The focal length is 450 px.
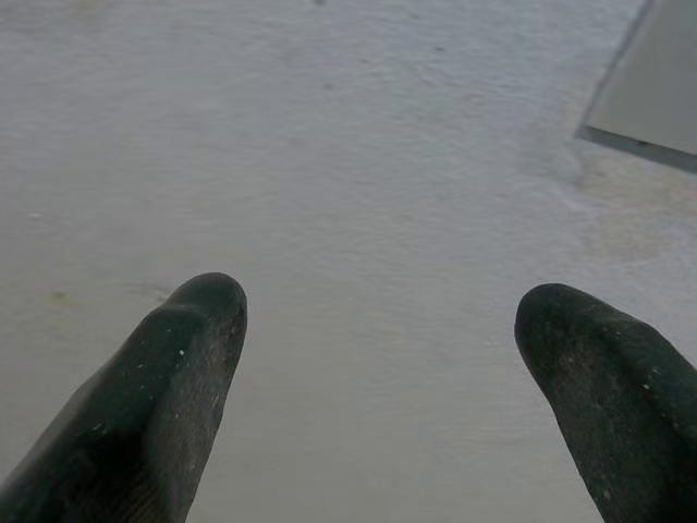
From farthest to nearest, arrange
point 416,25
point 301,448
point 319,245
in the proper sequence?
point 301,448 > point 319,245 > point 416,25

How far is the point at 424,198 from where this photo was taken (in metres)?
0.214

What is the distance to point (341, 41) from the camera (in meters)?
0.185

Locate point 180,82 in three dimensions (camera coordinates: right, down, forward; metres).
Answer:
(-0.080, -0.080, 0.204)

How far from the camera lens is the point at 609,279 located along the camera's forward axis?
0.718 feet

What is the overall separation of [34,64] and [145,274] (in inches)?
4.66

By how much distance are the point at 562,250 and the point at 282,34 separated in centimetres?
16.1

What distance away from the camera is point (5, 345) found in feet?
1.067

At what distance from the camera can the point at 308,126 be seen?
0.205 meters

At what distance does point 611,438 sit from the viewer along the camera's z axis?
70mm

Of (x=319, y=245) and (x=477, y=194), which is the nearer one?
(x=477, y=194)

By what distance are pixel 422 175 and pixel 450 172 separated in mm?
13

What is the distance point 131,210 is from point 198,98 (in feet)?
0.261

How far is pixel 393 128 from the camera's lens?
19.9cm

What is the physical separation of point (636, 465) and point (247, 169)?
0.197m

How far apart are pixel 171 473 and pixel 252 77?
0.174 metres

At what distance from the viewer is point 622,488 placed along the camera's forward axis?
2.66 inches

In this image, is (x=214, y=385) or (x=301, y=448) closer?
(x=214, y=385)

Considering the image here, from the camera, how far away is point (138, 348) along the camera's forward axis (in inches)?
2.66

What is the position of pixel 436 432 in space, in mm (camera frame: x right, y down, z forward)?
(55, 117, 297)

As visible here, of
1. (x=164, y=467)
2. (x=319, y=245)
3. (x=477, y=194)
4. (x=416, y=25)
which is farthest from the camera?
(x=319, y=245)

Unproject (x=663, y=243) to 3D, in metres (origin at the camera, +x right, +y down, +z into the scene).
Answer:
(0.142, -0.006, 0.205)

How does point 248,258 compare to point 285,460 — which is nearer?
point 248,258
